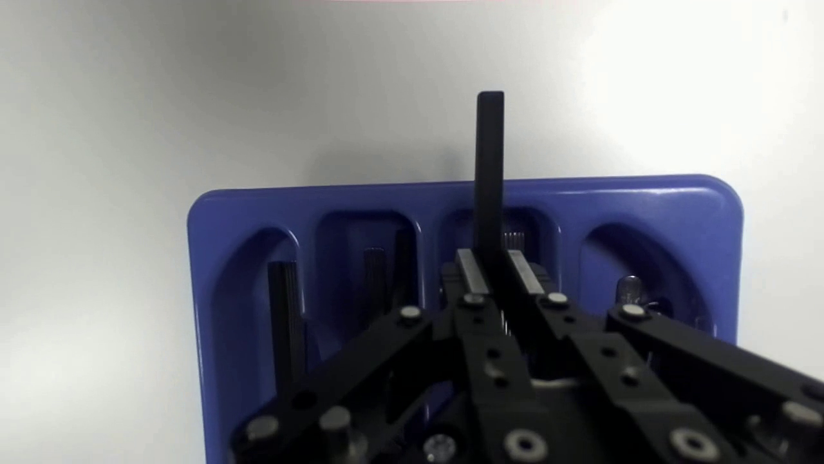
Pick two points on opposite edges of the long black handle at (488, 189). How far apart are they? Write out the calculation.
Actual span: about 6.2 cm
Opposite edges: (488, 263), (489, 91)
Span in pixels = sqrt((489 - 488)^2 + (263 - 91)^2) = 172 px
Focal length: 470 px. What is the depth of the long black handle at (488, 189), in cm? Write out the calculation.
Distance from the camera = focal length * actual span / span in pixels = 470 * 6.2 / 172 = 16.9 cm
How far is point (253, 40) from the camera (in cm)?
29.7
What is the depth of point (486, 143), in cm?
17.1
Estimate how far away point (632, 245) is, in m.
0.234
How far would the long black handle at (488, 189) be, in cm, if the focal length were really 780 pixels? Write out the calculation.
Distance from the camera = focal length * actual span / span in pixels = 780 * 6.2 / 172 = 28.1 cm
